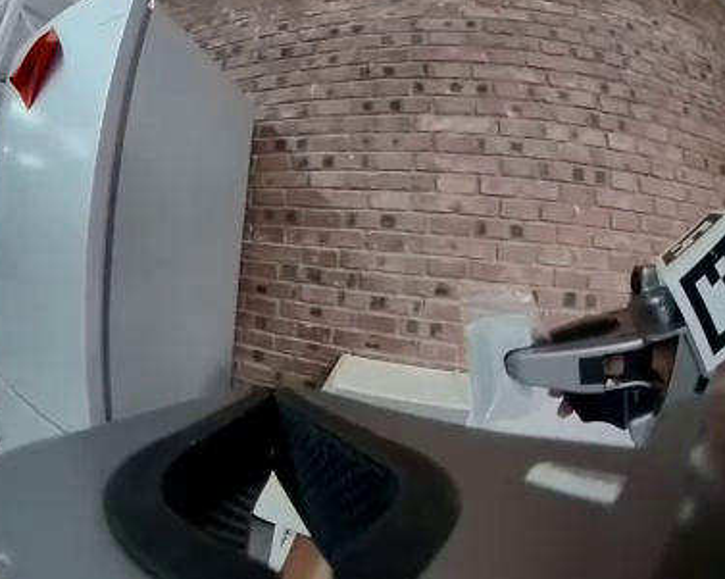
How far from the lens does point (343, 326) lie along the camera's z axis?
2.924ft

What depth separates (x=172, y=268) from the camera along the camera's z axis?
0.499 m

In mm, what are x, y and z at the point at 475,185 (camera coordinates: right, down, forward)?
(334, -284, 810)

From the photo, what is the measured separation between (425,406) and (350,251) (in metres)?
0.492

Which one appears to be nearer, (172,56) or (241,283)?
(172,56)

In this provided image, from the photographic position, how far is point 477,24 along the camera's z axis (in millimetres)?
732

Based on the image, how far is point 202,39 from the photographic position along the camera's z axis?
2.591 ft

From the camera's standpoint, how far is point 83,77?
0.235m

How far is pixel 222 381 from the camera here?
812 mm

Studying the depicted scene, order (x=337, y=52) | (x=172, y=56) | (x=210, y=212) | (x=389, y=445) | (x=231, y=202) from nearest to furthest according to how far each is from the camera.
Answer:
1. (x=389, y=445)
2. (x=172, y=56)
3. (x=210, y=212)
4. (x=231, y=202)
5. (x=337, y=52)

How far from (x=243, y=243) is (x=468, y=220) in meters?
0.696

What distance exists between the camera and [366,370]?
0.606 metres

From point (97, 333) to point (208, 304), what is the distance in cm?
35.6

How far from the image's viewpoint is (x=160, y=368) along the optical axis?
50.6 cm

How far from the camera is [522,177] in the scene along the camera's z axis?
0.796 meters

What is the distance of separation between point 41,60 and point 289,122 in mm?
716

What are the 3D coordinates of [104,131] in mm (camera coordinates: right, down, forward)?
(-357, -225, 263)

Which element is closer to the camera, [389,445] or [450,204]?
[389,445]

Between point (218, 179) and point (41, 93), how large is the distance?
17.60 inches

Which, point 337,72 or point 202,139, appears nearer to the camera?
point 202,139

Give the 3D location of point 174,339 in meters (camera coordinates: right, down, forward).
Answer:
(-0.402, 0.123, 0.542)

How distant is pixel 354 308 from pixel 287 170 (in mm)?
484

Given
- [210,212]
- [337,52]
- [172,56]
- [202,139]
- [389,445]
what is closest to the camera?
[389,445]
